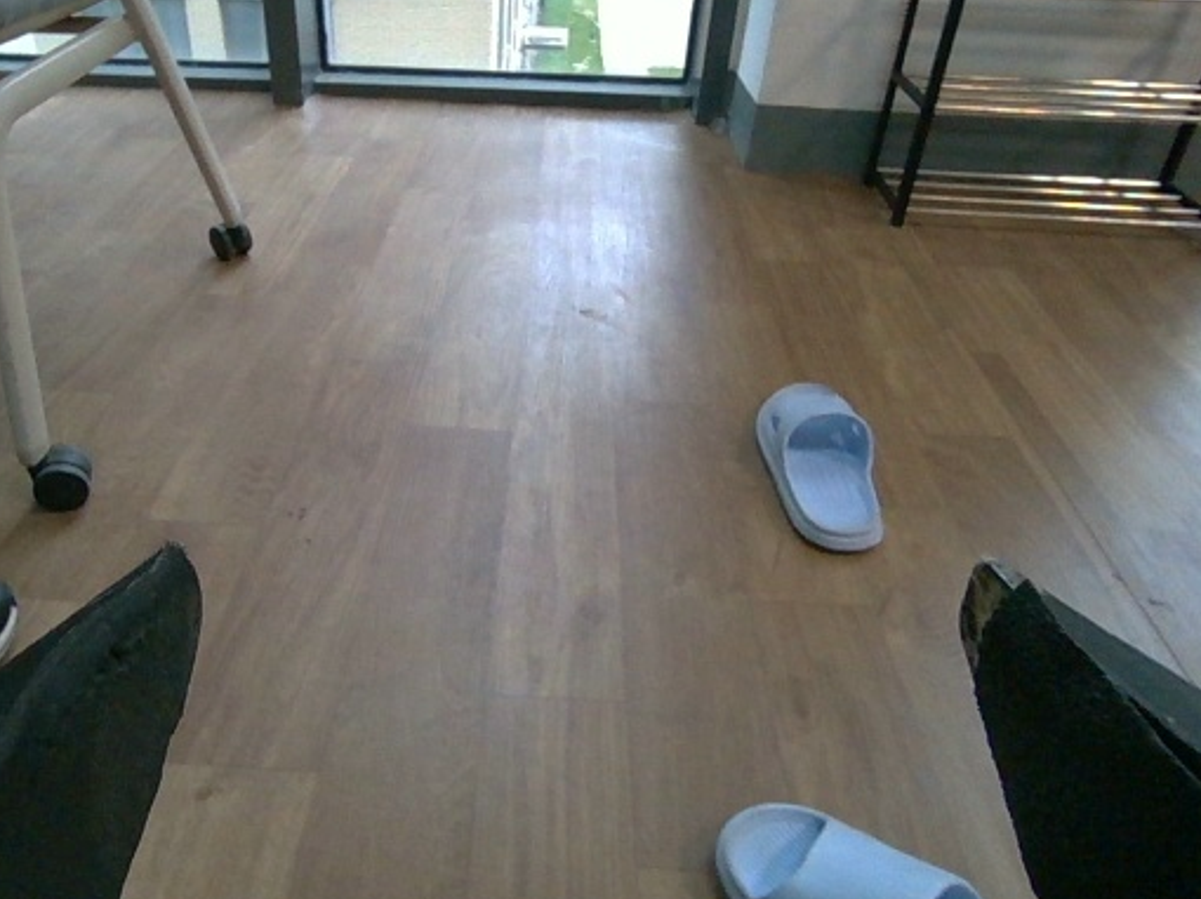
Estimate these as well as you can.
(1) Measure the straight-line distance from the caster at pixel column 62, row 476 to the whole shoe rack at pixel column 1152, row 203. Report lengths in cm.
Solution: 166.5
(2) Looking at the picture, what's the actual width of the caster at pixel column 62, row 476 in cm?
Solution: 5.0
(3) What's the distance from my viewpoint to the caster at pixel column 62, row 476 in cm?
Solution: 83.2
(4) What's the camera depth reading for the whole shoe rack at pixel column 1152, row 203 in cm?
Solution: 152.4
